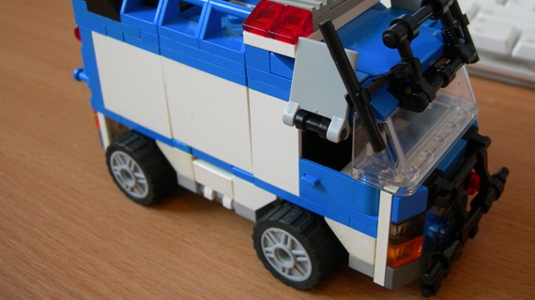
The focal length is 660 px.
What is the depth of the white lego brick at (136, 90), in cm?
20.7
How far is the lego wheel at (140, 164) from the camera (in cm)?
22.1
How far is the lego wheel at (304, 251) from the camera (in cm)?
18.8
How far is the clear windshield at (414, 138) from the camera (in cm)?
17.2
